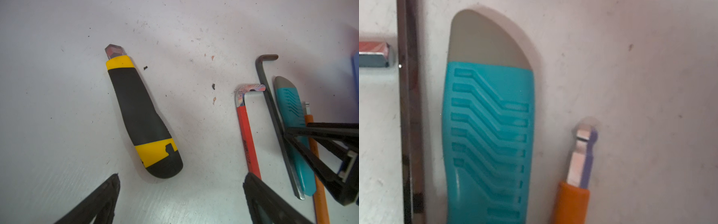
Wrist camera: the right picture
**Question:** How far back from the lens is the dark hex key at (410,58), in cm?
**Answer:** 9.6

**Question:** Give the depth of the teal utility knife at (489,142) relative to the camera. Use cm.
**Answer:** 9.5

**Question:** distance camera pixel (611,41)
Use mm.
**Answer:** 122

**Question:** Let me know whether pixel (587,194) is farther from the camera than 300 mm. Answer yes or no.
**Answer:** no

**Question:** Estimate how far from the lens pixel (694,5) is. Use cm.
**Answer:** 13.0

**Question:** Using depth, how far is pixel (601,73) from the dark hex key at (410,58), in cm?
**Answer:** 7.8

